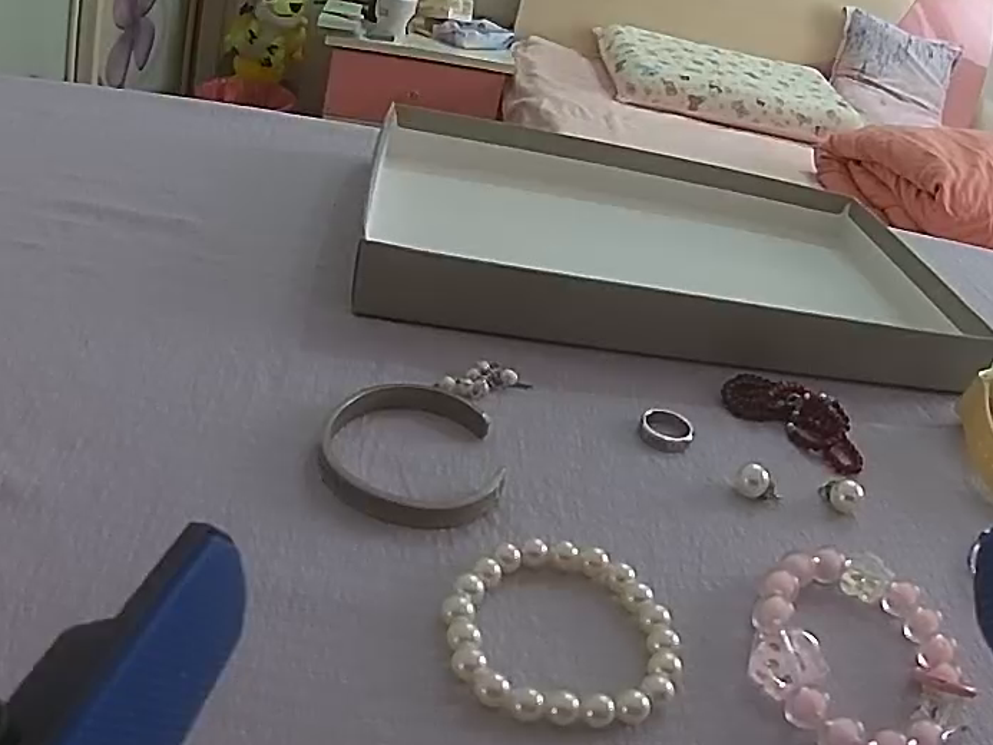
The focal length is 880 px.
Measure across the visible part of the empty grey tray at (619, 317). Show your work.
True size ≈ 34.4 cm
Edges: (365, 208), (965, 300)
Size in the image = √((965 - 365)² + (300 - 208)²) = 607 px
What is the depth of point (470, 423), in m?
0.32
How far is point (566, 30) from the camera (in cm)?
236.0
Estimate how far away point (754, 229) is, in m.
0.59
